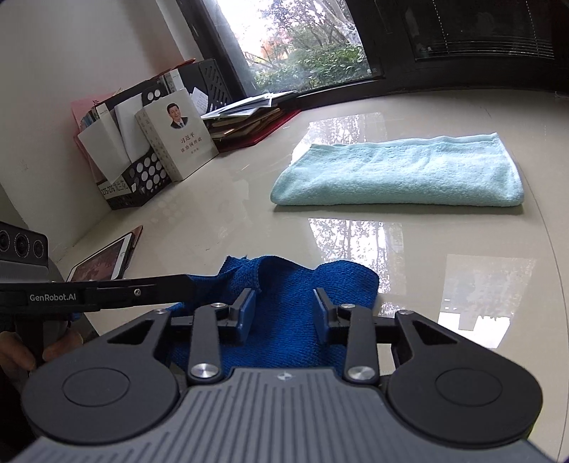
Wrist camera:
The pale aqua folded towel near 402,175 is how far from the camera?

Close to 269 millimetres.

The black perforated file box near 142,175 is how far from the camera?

Close to 673 millimetres.

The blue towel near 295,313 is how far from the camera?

Close to 190 millimetres.

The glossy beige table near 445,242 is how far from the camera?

Close to 206 millimetres.

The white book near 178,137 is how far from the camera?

Close to 678 millimetres.

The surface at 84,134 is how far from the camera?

Close to 496 millimetres.

